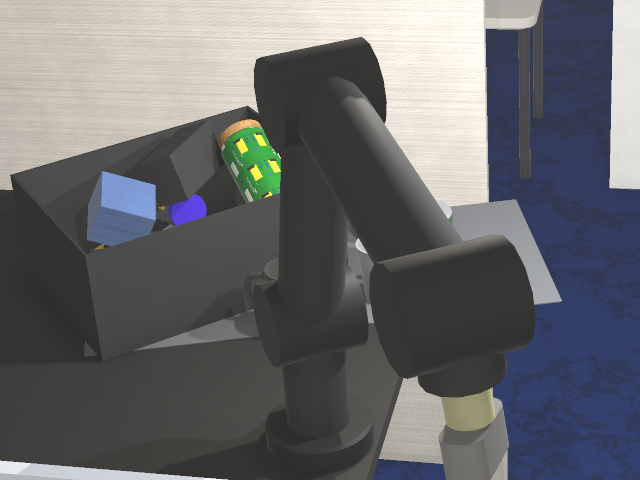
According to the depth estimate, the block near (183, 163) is two hundred thirty-nine centimetres from the camera.
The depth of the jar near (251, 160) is two hundred forty-two centimetres.
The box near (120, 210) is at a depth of two hundred twenty-eight centimetres.
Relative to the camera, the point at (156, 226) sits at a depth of two hundred fifty centimetres.
